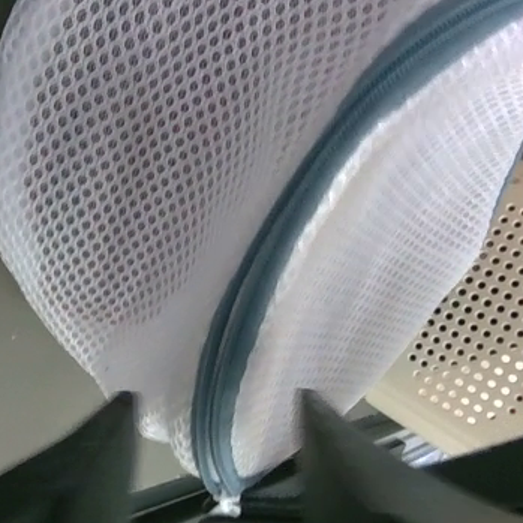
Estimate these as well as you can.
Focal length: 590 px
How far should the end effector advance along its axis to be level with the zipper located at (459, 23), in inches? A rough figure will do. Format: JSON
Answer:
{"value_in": 2}
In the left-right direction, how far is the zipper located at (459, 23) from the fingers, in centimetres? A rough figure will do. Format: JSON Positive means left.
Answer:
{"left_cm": -5}
